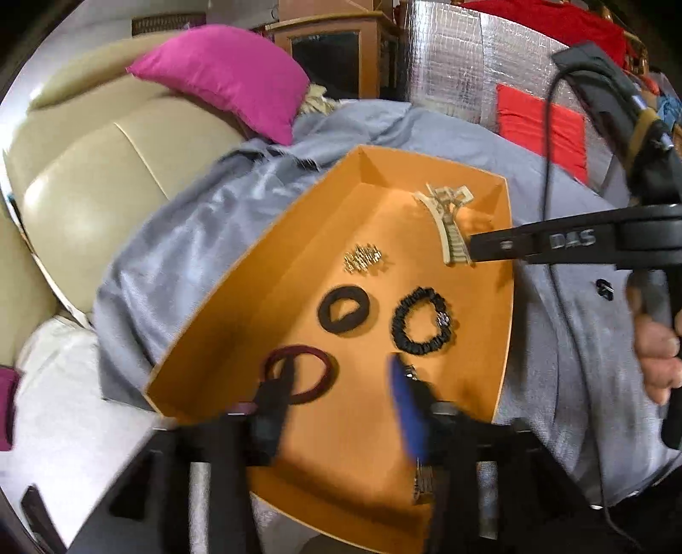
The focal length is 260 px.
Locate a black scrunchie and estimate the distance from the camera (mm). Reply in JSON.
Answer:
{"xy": [422, 326], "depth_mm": 203}

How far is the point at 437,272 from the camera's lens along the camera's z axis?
0.778 ft

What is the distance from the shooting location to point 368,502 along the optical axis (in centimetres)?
13.0

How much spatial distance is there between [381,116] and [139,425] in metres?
0.733

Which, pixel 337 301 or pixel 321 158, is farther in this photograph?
pixel 321 158

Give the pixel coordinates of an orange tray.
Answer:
(505, 264)

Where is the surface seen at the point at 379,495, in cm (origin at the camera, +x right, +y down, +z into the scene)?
(2.6, 13.4, 13.2)

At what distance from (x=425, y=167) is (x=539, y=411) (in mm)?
296

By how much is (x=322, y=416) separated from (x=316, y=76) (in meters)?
1.076

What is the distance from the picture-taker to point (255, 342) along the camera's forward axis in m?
0.210

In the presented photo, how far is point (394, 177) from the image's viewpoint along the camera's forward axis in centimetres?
32.5

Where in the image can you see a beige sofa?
(85, 188)

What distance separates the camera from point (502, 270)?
0.194m

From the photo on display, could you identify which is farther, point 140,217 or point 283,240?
point 140,217

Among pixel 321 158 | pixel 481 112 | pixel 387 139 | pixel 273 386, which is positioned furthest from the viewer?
pixel 481 112

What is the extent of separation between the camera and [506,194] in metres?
0.228

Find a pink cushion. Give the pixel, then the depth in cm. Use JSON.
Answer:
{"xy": [226, 81], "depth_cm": 32.2}

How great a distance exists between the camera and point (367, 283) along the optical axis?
236 millimetres

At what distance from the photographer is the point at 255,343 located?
0.210 metres

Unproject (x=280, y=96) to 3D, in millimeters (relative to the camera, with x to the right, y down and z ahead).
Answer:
(-124, -409, 424)

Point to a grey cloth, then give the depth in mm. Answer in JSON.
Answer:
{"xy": [179, 256], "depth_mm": 284}

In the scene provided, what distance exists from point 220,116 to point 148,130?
159 mm
